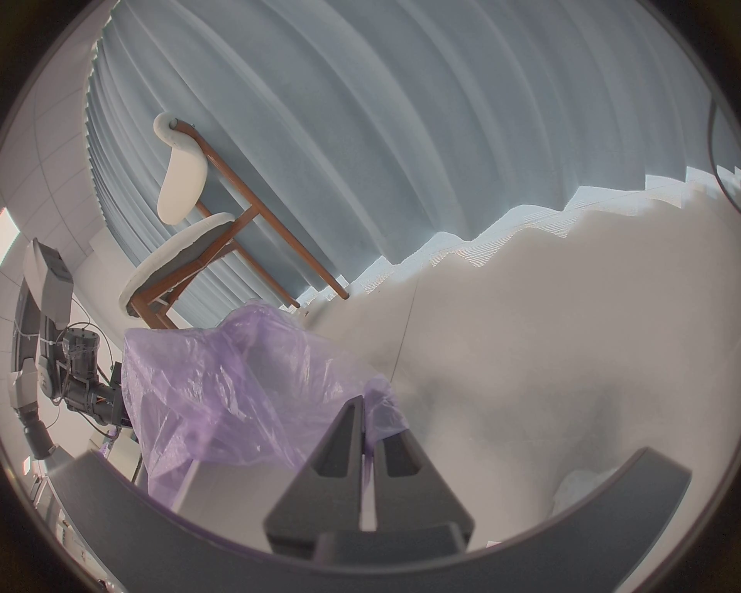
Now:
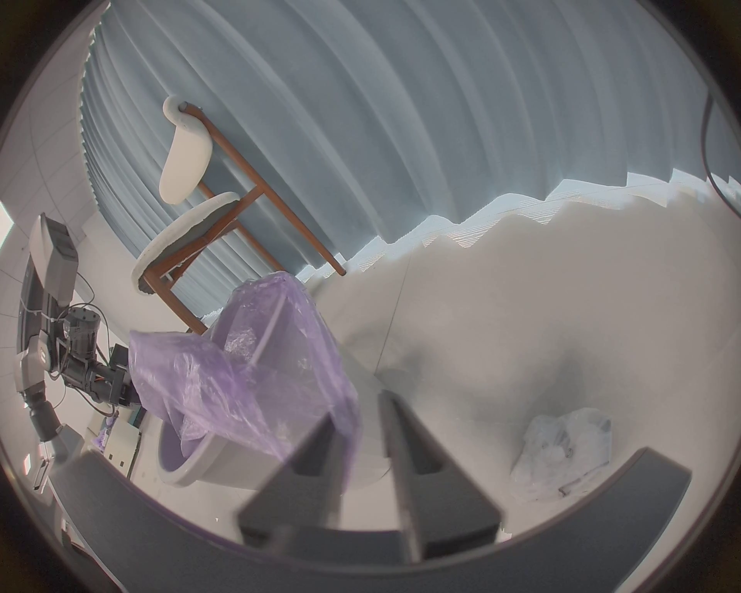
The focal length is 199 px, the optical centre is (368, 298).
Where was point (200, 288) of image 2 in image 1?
[205, 308]
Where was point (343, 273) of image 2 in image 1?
[346, 297]
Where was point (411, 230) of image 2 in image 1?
[418, 249]
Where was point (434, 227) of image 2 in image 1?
[443, 245]
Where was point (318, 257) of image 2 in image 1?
[318, 279]
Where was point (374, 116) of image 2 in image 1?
[373, 127]
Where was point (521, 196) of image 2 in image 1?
[535, 207]
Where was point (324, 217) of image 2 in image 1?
[324, 237]
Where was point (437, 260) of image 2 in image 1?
[447, 281]
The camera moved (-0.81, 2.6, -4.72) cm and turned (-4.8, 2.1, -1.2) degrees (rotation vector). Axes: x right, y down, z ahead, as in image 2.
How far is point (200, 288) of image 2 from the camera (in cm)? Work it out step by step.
In image 1: (205, 308)
Lens distortion: too large to triangulate
Estimated depth ≈ 149.5 cm
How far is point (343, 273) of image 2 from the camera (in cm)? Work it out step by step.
In image 1: (346, 297)
Lens distortion: small
Without the rotation = (346, 297) rotated by (4.8, -2.1, 1.2) degrees = (339, 280)
Disparity in y = 280 - 273 = 7 px, too small to triangulate
Estimated depth ≈ 71.3 cm
